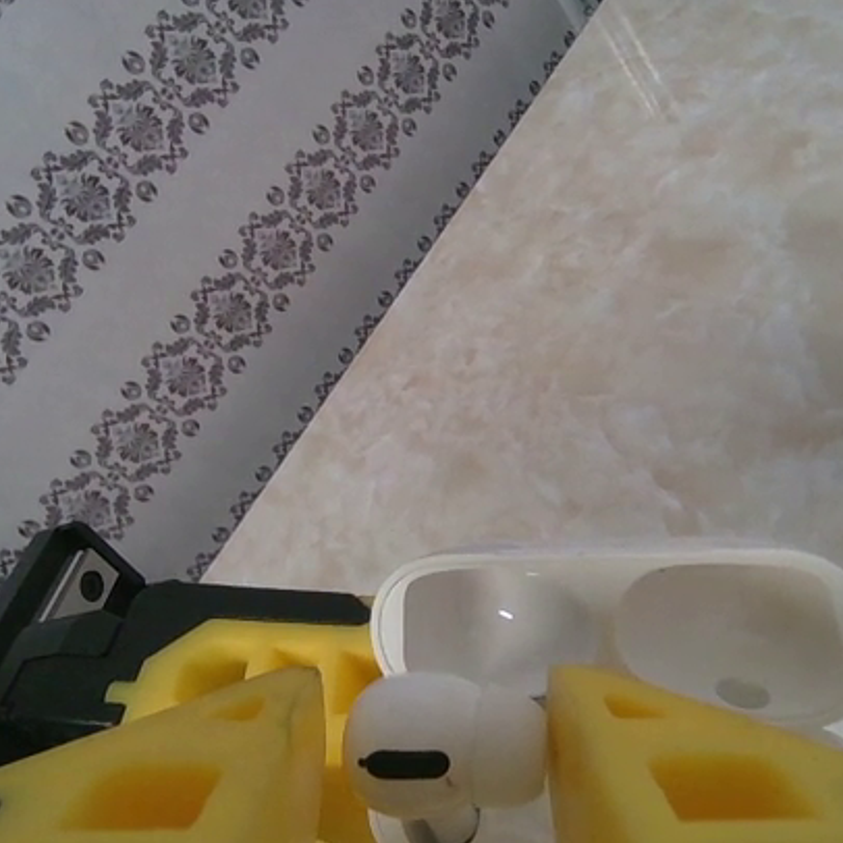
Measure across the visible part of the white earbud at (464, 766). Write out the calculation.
Real size: about 2.0 cm
Opposite edges: (354, 766), (545, 766)
Size in the image = 545 - 354 = 191 px
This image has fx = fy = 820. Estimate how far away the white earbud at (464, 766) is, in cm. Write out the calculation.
Distance = focal length * real size / size in the image = 820 * 2.0 / 191 = 8.6 cm
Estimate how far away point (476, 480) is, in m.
0.480
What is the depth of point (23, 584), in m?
0.147
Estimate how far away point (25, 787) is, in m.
0.065
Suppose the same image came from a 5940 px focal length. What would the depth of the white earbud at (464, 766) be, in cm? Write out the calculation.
Distance = focal length * real size / size in the image = 5940 * 2.0 / 191 = 62.2 cm
